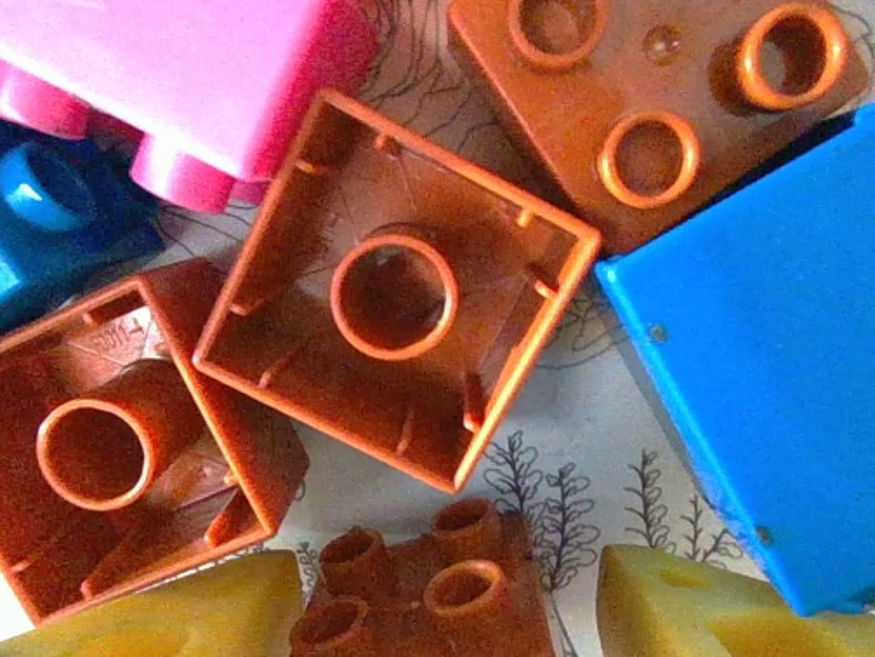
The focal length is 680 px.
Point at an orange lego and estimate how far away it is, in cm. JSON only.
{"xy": [400, 284], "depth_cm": 8.8}
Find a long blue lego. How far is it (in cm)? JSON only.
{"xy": [4, 218], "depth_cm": 6.2}
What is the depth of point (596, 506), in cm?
9.7
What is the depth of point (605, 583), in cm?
8.4
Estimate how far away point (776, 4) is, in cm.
6.5
